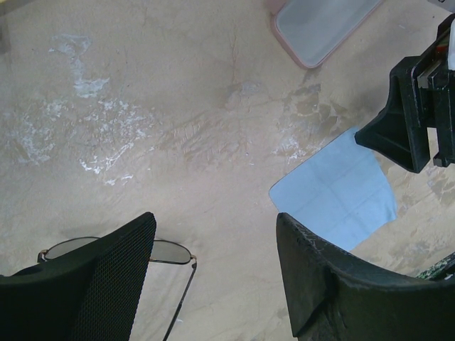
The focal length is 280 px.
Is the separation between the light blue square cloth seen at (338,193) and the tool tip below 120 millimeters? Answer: No
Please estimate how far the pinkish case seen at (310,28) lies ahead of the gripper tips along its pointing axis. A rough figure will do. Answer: Approximately 230 millimeters.
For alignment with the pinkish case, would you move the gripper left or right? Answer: Should be right.
